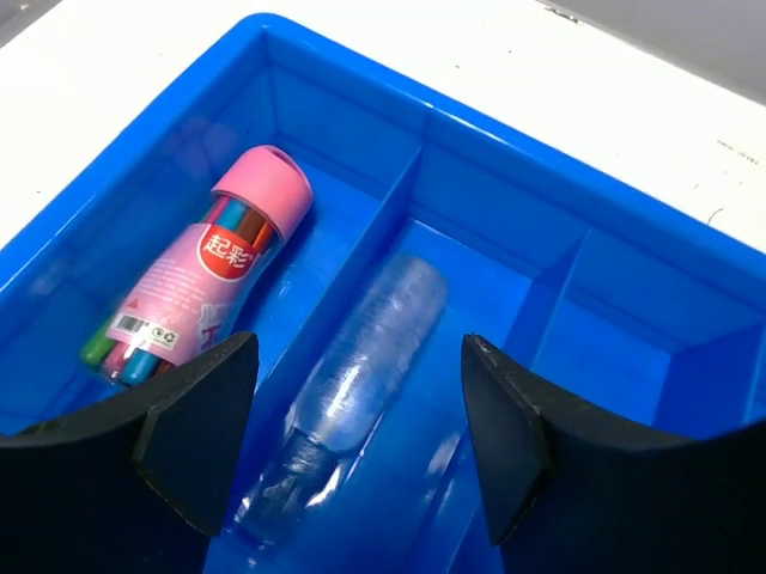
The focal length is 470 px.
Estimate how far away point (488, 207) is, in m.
0.223
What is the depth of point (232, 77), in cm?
19.4
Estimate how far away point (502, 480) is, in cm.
9.9
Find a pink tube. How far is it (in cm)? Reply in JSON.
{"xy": [198, 281], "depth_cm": 19.2}
